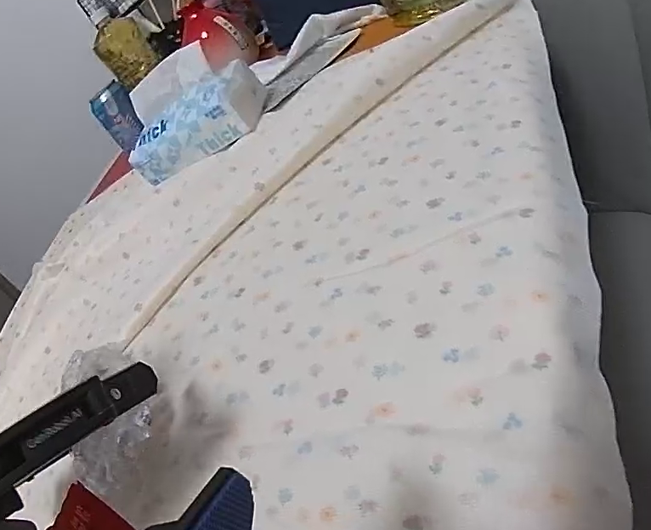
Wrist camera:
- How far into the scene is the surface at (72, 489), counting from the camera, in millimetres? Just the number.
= 235
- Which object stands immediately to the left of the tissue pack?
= A blue can
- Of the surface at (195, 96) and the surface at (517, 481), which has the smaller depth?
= surface at (517, 481)
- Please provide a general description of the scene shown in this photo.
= A pale cloth with a small floral pattern is spread over a large surface, with a clear crumpled plastic item near the dark gripper parts at the lower left. At the far end, a tissue pack, a blue can, a red rounded object and containers with yellowish contents are grouped together. A grey surface runs along the right side.
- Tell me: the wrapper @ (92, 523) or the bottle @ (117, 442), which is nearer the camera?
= wrapper
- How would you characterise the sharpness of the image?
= Somewhat soft and slightly blurry
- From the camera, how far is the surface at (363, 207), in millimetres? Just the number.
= 318
